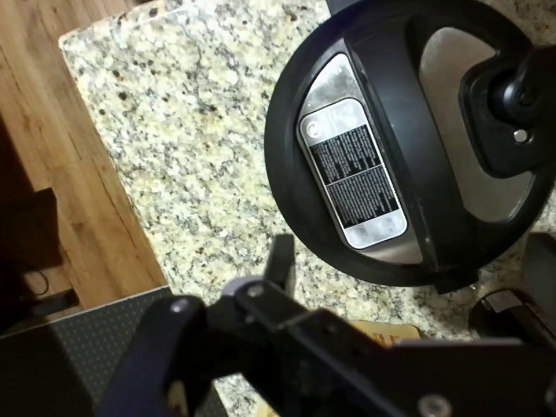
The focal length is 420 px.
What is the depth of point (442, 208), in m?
0.264
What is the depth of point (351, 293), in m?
0.382
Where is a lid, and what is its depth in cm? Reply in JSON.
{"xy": [422, 141], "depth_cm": 25.0}
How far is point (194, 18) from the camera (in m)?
0.323
